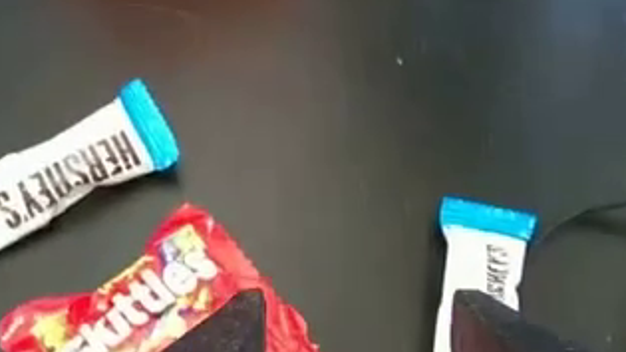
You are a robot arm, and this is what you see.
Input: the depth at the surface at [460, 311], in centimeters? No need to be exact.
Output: 10 cm
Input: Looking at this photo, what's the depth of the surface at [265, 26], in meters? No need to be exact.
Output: 0.28 m
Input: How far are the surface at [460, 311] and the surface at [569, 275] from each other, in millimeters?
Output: 158 mm
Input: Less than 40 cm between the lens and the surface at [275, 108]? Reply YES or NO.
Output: YES
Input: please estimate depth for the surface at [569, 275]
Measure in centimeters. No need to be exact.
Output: 24 cm
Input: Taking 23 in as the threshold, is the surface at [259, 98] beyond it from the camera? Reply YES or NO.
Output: NO
